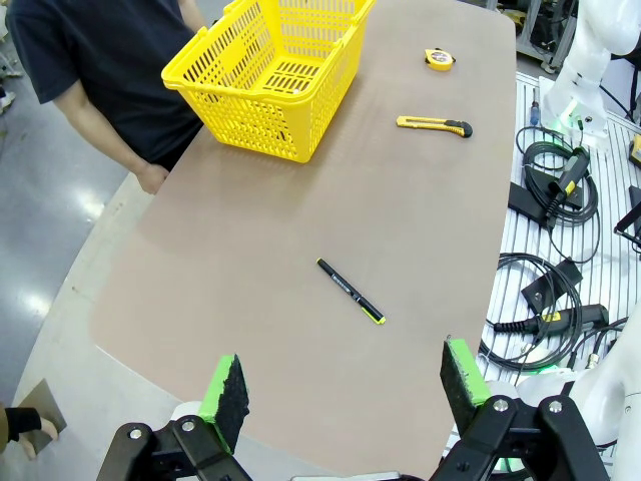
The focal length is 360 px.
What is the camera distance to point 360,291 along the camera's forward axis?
518 mm

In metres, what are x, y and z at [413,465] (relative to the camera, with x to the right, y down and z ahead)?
(0.124, 0.294, 0.407)

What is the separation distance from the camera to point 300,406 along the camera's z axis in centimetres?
45.4

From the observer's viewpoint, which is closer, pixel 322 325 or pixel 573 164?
pixel 322 325

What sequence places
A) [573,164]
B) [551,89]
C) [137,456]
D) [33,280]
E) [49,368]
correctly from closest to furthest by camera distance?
[137,456]
[573,164]
[551,89]
[49,368]
[33,280]

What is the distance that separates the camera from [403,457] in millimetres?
413

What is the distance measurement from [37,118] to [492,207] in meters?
3.336

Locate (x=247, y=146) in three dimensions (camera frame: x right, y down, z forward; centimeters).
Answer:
(-12.8, -17.2, 62.4)

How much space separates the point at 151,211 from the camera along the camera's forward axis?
23.91 inches

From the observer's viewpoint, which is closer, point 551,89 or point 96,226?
point 551,89

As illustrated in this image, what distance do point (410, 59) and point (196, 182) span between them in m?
0.537

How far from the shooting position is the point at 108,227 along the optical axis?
1659mm

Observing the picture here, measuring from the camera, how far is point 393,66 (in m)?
0.723

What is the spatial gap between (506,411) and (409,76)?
29.59 inches

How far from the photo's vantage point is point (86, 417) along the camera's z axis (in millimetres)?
1247

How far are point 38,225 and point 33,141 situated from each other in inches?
36.64

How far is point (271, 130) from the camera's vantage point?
0.541 meters

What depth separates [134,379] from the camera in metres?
1.319

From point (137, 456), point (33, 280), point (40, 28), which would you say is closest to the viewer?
point (137, 456)

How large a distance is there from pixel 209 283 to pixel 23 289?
74.34 inches

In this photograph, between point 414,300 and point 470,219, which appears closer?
point 414,300

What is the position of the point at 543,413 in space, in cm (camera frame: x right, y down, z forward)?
(6.6, 5.0, 8.4)

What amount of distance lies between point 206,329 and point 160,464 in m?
0.444
